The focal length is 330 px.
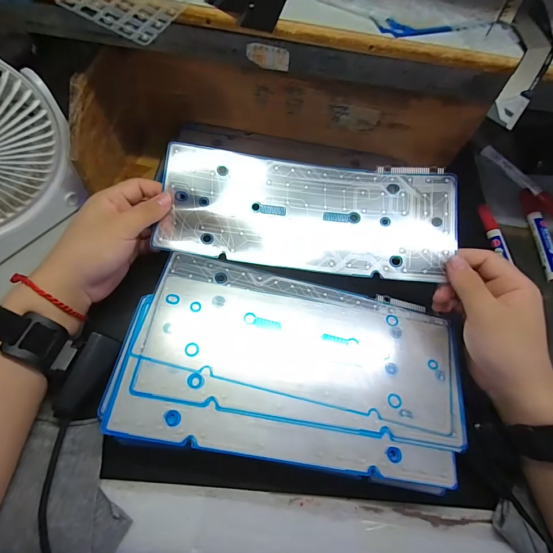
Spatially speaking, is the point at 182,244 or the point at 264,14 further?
the point at 182,244

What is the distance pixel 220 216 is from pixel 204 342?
12.4cm

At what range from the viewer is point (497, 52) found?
25.4cm

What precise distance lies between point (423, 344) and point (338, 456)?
132 mm

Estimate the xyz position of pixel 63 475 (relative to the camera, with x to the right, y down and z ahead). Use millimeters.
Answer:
(-179, 167, 267)

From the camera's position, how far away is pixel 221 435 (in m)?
0.258

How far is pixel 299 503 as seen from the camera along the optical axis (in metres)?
0.282

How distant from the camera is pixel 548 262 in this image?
422mm

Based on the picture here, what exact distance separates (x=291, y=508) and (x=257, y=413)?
0.091 m

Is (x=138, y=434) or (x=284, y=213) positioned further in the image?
(x=284, y=213)

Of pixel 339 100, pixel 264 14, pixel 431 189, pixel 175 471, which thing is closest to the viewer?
pixel 264 14

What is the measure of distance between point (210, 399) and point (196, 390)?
0.046ft

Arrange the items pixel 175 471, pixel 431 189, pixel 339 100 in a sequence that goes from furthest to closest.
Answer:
pixel 339 100 > pixel 431 189 > pixel 175 471

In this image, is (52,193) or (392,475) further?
(52,193)

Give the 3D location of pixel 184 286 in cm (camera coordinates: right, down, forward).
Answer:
(-8.8, 0.9, 30.8)

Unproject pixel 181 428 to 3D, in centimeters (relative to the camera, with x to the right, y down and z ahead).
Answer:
(-7.5, 12.1, 25.6)

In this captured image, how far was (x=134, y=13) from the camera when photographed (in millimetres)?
231

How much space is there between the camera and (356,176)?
1.095 ft

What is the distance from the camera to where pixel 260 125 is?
0.435 metres

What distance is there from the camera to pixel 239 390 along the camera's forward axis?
0.275 meters

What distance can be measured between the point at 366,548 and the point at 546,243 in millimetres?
416

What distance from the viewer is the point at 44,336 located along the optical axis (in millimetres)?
254

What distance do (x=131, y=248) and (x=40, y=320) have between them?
9.3cm
